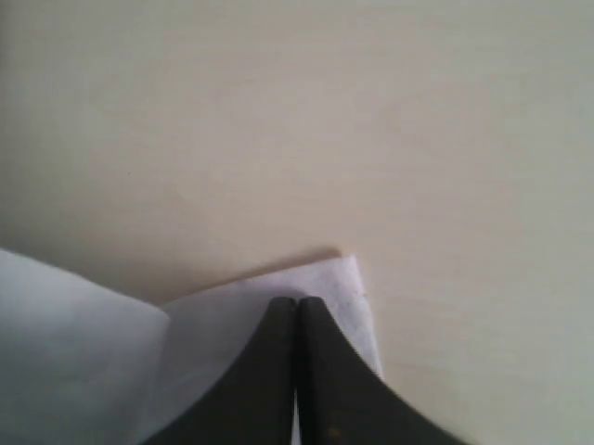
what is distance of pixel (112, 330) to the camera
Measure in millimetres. 124 millimetres
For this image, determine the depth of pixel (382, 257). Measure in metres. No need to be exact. 0.12 metres
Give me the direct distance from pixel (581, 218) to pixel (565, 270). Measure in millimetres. 14 millimetres
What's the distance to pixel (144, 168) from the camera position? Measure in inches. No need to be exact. 5 inches
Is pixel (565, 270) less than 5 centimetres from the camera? No
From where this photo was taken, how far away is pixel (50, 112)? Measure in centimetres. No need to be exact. 13 centimetres
